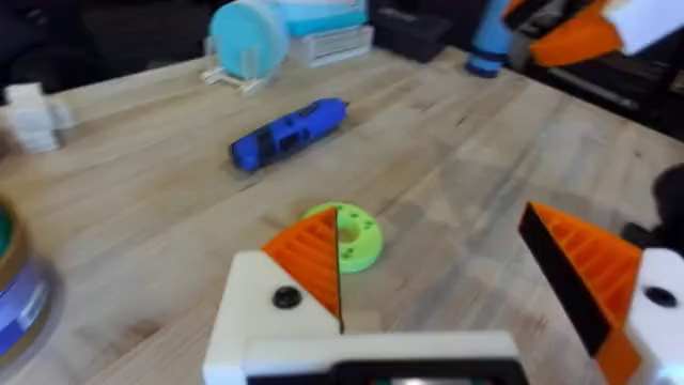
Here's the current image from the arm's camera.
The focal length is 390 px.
what depth is the surface at x=213, y=134 at
I need it in metres. Leave out the unit.

0.532

distance camera the surface at x=319, y=35
I need it in metres. Leave out the unit.

0.729

Where along the depth axis is the surface at x=79, y=329, counting from the camera, in metres? Leave out the unit.

0.311

Of the surface at x=457, y=236 and the surface at x=45, y=230, which sits deeper in the scene?

surface at x=457, y=236

Depth estimate for the surface at x=18, y=232, please. I need it in metres. Leave out the unit.

0.257

